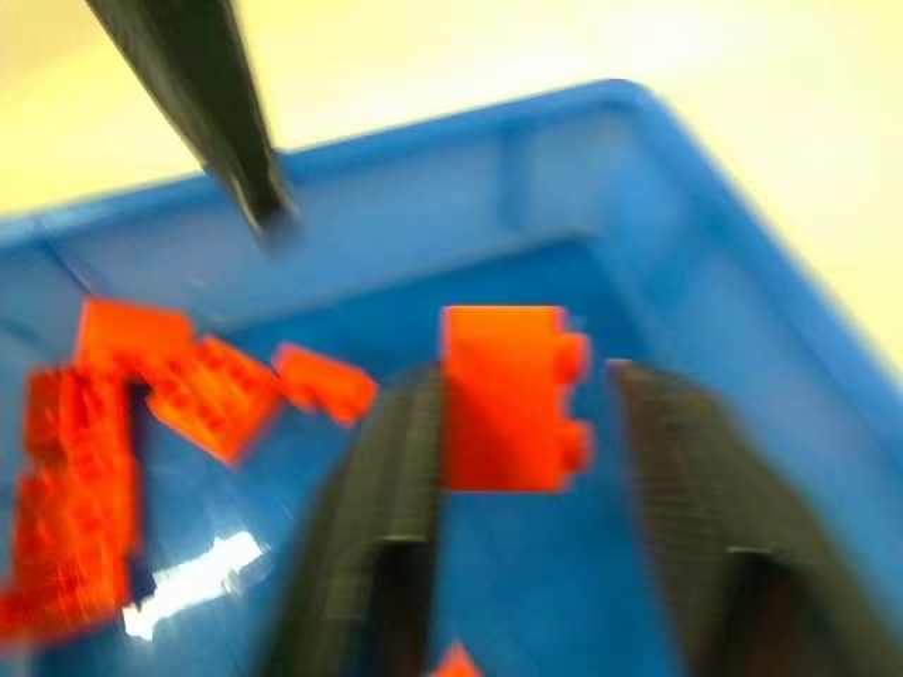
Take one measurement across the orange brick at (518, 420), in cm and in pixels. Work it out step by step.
Physical size ~ 3.2 cm
Edges: (518, 305), (518, 491)
Size in the image = 491 - 305 = 186 px
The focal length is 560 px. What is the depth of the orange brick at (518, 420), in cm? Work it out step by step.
Distance from the camera = focal length * physical size / size in the image = 560 * 3.2 / 186 = 9.6 cm
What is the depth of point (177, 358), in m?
0.191
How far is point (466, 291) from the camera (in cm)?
21.0
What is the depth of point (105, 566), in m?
0.157
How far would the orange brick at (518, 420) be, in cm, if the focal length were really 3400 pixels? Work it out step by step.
Distance from the camera = focal length * physical size / size in the image = 3400 * 3.2 / 186 = 58.5 cm
